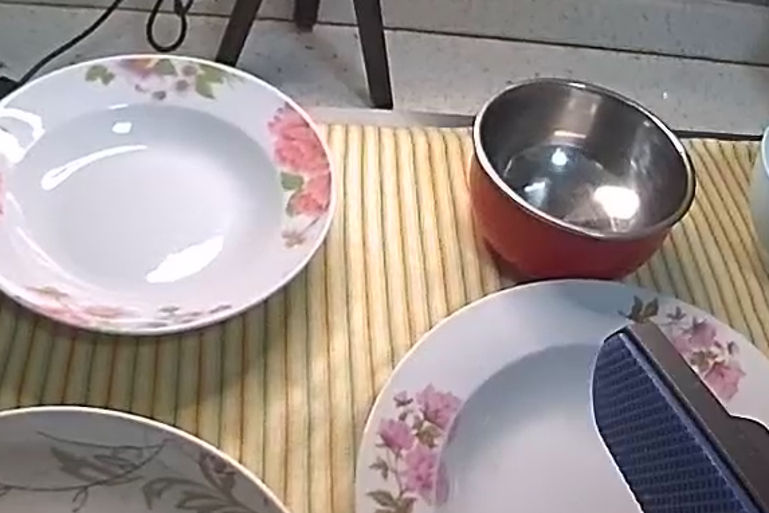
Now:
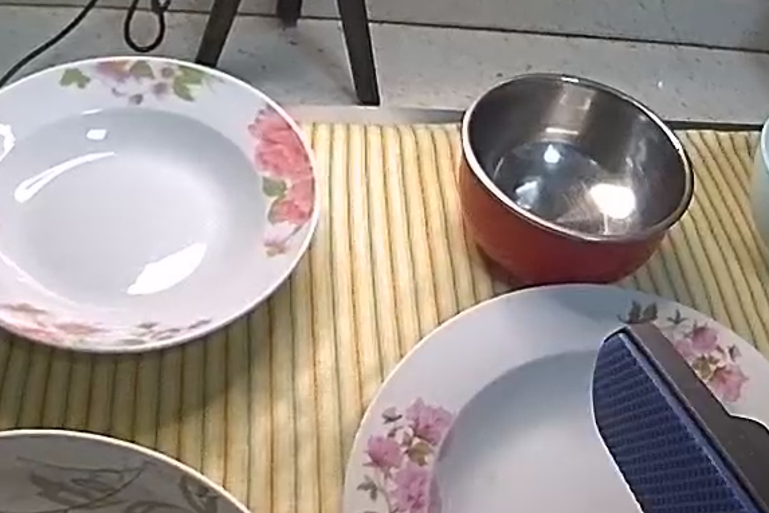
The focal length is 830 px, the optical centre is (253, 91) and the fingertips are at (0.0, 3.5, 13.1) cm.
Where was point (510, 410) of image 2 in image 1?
[516, 398]
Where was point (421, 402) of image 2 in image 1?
[431, 388]
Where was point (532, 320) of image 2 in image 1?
[537, 313]
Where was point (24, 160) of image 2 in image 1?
[52, 150]
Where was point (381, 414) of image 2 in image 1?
[393, 398]
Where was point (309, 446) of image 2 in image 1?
[322, 429]
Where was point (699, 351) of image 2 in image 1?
[698, 346]
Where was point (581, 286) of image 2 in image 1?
[586, 282]
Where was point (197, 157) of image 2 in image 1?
[218, 152]
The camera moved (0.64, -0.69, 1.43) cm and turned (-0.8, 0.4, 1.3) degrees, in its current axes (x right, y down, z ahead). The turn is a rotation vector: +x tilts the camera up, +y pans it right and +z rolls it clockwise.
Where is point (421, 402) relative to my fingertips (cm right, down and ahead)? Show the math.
In image 1: (431, 388)
Lens distortion: too large to triangulate
Depth by eye ~ 28.0 cm
Right of the camera ~ 6.1 cm
Down from the camera ~ 11.2 cm
From the fingertips = (right, down, depth) - fingertips = (6.1, 11.2, 28.0) - (0.0, 3.5, 13.1) = (6.1, 7.7, 14.9) cm
Between the fingers? no
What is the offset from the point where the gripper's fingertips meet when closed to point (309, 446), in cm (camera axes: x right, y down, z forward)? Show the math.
In image 1: (322, 429)
Lens distortion: too large to triangulate
Depth by eye ~ 28.9 cm
Right of the camera ~ 2.1 cm
Down from the camera ~ 13.2 cm
From the fingertips = (right, down, depth) - fingertips = (2.1, 13.2, 28.9) - (0.0, 3.5, 13.1) = (2.1, 9.7, 15.8) cm
Between the fingers? no
